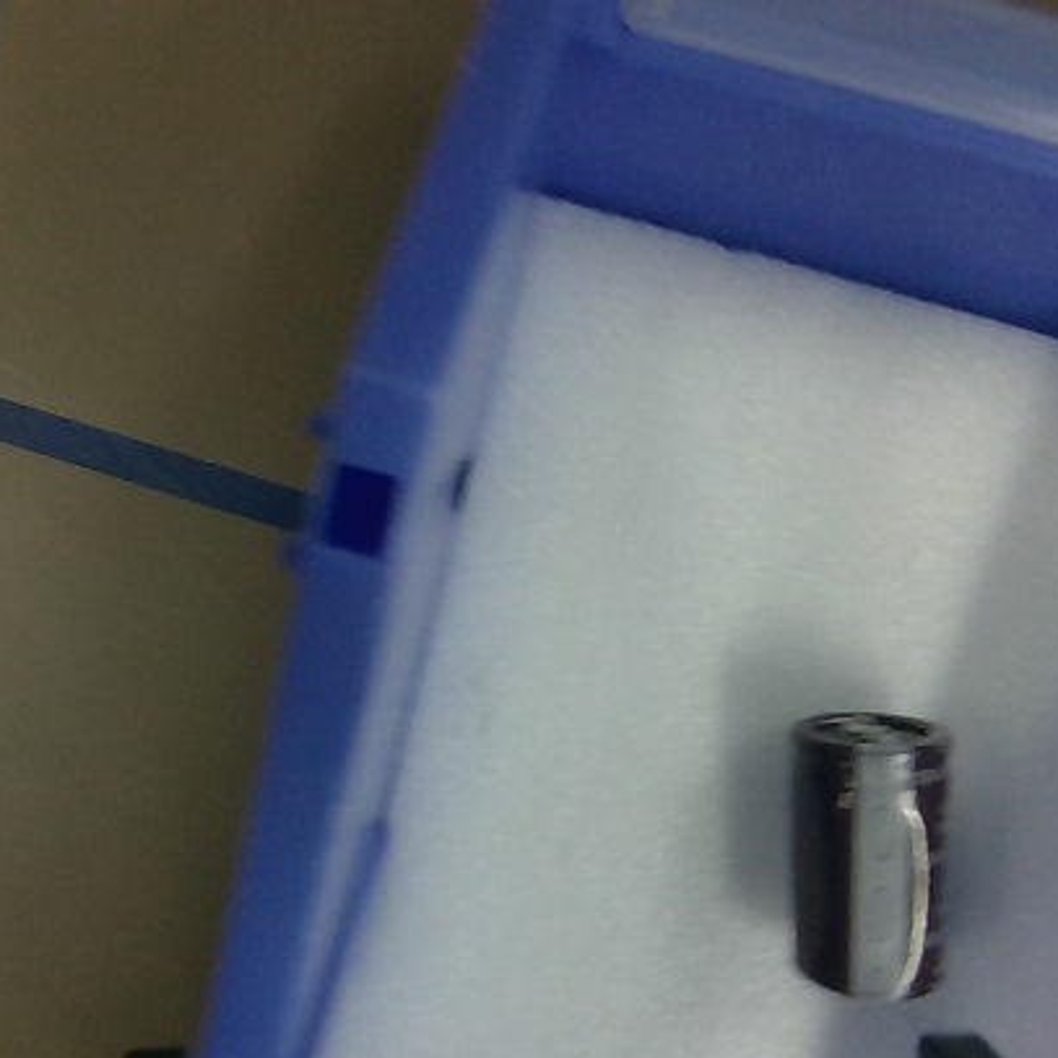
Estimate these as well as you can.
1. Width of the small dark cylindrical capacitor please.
Probably around 32 mm.
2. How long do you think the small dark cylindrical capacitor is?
It comes to about 62 mm.
